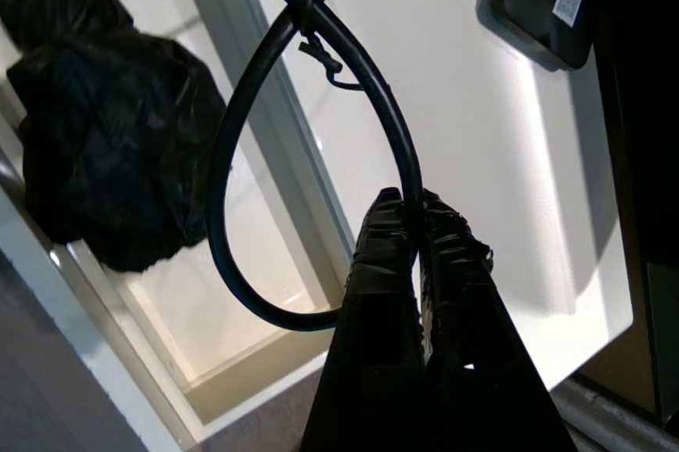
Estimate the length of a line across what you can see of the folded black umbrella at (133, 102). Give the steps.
True size ~ 13.2 cm
Edge pixels: (22, 123), (216, 87)
Size in pixels = sqrt((216 - 22)**2 + (123 - 87)**2) = 197 px
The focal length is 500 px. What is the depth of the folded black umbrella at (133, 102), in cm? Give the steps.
Distance from the camera = focal length * true size / size in pixels = 500 * 13.2 / 197 = 33.5 cm
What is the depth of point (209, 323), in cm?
48.3
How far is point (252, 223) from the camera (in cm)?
48.0
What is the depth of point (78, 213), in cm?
33.1
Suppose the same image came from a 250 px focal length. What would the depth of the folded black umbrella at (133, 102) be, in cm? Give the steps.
Distance from the camera = focal length * true size / size in pixels = 250 * 13.2 / 197 = 16.8 cm
